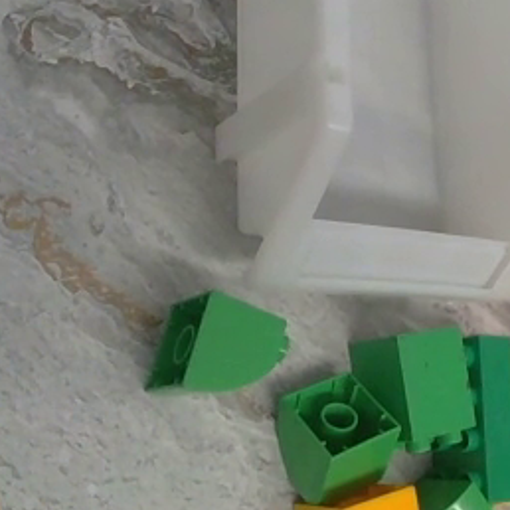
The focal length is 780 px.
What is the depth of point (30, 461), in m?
0.229
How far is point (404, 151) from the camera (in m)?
0.344
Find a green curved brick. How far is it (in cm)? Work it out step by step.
Location: (339, 435)
Endpoints: (283, 457), (391, 418)
Size in pixels = sqrt((391 - 283)**2 + (457 - 418)**2) = 115 px
True size ~ 4.0 cm
Depth = focal length * true size / size in pixels = 780 * 4.0 / 115 = 27.1 cm
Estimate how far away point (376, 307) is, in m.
0.318
